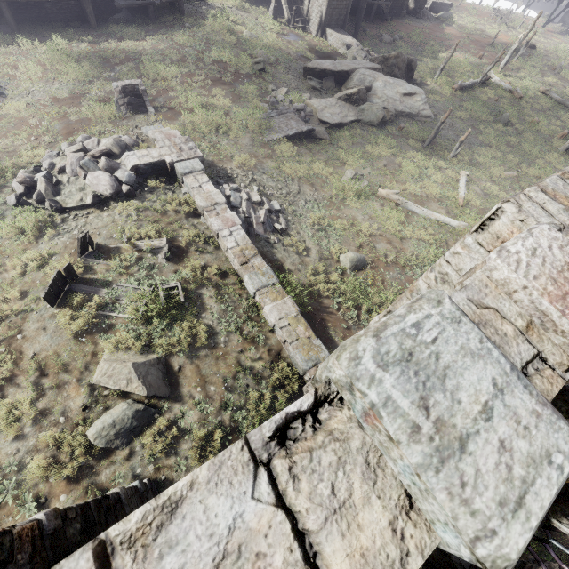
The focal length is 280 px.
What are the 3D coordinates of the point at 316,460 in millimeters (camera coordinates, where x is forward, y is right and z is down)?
(1000, 114, 617)

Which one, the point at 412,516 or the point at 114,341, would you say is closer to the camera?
the point at 412,516

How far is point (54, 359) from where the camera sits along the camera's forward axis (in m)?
6.41

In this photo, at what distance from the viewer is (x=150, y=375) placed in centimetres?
634

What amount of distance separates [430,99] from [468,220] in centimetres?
1710

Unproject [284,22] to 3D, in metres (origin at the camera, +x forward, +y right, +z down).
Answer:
(27.70, -0.04, -25.50)

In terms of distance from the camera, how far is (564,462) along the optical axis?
0.96m

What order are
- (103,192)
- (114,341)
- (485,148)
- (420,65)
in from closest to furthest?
(114,341) → (103,192) → (485,148) → (420,65)

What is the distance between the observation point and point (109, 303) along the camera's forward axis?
292 inches

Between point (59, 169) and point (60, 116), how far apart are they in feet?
20.6

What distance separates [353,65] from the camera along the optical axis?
20.7m

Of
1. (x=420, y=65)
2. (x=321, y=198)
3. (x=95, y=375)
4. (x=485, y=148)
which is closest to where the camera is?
(x=95, y=375)

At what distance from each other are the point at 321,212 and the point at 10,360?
423 inches

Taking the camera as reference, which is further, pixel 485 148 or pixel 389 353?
pixel 485 148

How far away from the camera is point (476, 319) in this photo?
1468 mm

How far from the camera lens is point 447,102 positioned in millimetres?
24281

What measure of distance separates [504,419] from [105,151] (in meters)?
12.6

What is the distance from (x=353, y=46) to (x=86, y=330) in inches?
1280

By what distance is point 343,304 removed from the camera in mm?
9688

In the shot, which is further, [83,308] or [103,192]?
[103,192]

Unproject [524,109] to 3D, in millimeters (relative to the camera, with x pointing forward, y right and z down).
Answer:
(26438, 22348, -16234)

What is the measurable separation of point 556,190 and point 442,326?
208cm

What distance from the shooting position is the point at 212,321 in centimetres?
782
